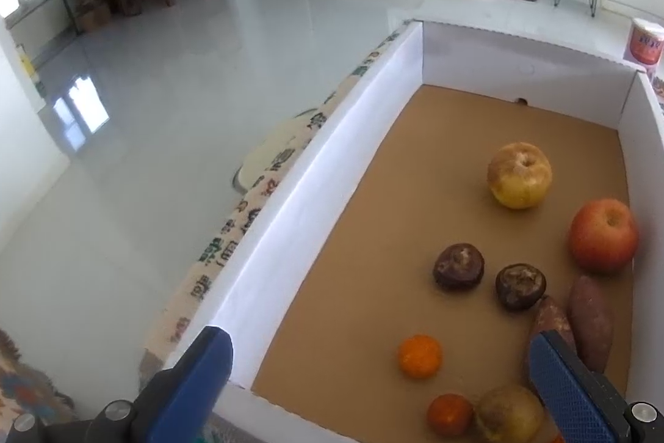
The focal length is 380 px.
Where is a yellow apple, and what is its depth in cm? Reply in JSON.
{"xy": [520, 172], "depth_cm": 32.1}
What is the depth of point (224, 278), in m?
0.219
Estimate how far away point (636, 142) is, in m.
0.349
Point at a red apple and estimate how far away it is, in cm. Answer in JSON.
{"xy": [604, 236], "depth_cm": 27.6}
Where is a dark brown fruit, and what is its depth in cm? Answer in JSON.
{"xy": [459, 269], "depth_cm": 29.6}
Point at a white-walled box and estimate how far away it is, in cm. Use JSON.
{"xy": [248, 302], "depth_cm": 23.7}
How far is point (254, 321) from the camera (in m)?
0.254
